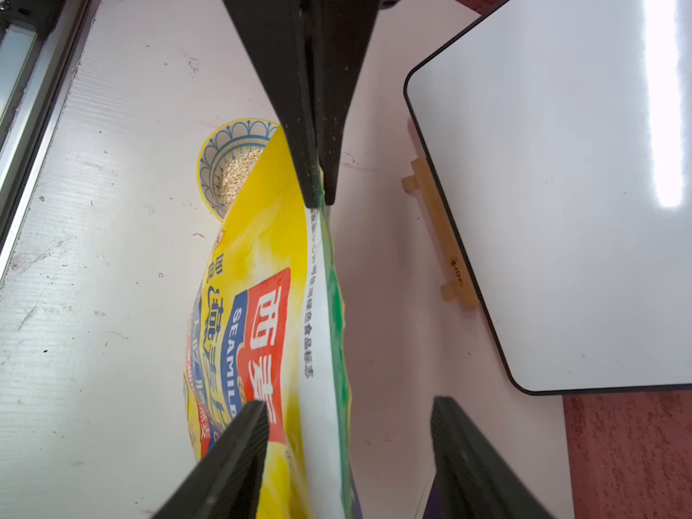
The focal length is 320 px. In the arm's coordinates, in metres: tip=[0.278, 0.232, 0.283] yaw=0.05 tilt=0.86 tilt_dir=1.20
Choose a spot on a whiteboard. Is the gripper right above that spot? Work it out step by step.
Whiteboard: at (607, 112)
Spot straight below the gripper: (339, 413)
Offset right in the picture ≈ 0.301 m
Offset up in the picture ≈ 0.225 m
Picture right, in the arm's axes = (cos(yaw), sin(yaw)) = (cos(0.05), sin(0.05)) = (0.999, 0.050)
Picture up, in the arm's axes = (-sin(yaw), cos(yaw)) = (-0.050, 0.999)
Move = offset right × picture right + offset up × picture up = 0.301 × (0.999, 0.050) + 0.225 × (-0.050, 0.999) = (0.289, 0.240) m
Target = tip + move = (0.278, 0.232) + (0.289, 0.240) = (0.567, 0.472) m
Distance to move = √(0.289² + 0.240²) = 0.376 m
Lined up (within 0.02 m)? 0.376 ≥ 0.02, so no
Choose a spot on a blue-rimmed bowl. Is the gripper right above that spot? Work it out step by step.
Blue-rimmed bowl: at (243, 136)
Spot straight below the gripper: (339, 413)
Offset right in the picture ≈ -0.023 m
Offset up in the picture ≈ 0.219 m
Picture right, in the arm's axes = (cos(yaw), sin(yaw)) = (cos(0.05), sin(0.05)) = (0.999, 0.050)
Picture up, in the arm's axes = (-sin(yaw), cos(yaw)) = (-0.050, 0.999)
Move = offset right × picture right + offset up × picture up = -0.023 × (0.999, 0.050) + 0.219 × (-0.050, 0.999) = (-0.034, 0.218) m
Target = tip + move = (0.278, 0.232) + (-0.034, 0.218) = (0.244, 0.450) m
Distance to move = √((-0.034)² + 0.218²) = 0.221 m
Lined up (within 0.02 m)? 0.221 ≥ 0.02, so no
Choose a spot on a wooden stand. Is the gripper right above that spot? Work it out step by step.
Wooden stand: at (422, 181)
Spot straight below the gripper: (339, 413)
Offset right in the picture ≈ 0.203 m
Offset up in the picture ≈ 0.210 m
Picture right, in the arm's axes = (cos(yaw), sin(yaw)) = (cos(0.05), sin(0.05)) = (0.999, 0.050)
Picture up, in the arm's axes = (-sin(yaw), cos(yaw)) = (-0.050, 0.999)
Move = offset right × picture right + offset up × picture up = 0.203 × (0.999, 0.050) + 0.210 × (-0.050, 0.999) = (0.192, 0.220) m
Target = tip + move = (0.278, 0.232) + (0.192, 0.220) = (0.470, 0.452) m
Distance to move = √(0.192² + 0.220²) = 0.292 m
Lined up (within 0.02 m)? 0.292 ≥ 0.02, so no
